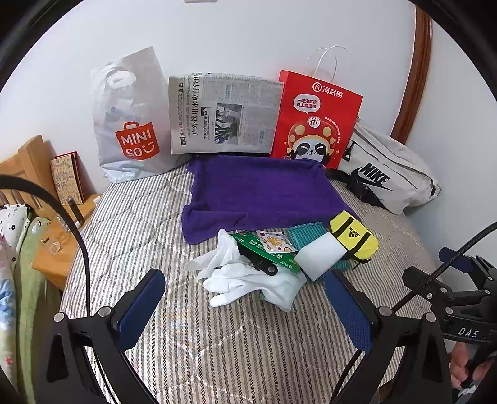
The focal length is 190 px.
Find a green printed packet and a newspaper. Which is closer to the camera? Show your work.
Green printed packet: pixel (247, 239), depth ≈ 31.6 cm
Newspaper: pixel (216, 112), depth ≈ 40.5 cm
Compare the depths: 31.6 < 40.5
Answer: green printed packet
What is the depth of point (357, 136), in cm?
46.6
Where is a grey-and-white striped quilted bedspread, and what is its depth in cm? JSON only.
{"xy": [245, 351], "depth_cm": 20.9}
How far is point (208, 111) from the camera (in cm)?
39.9
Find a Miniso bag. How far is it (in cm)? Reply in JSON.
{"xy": [132, 126], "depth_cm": 30.2}
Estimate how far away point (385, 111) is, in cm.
50.6
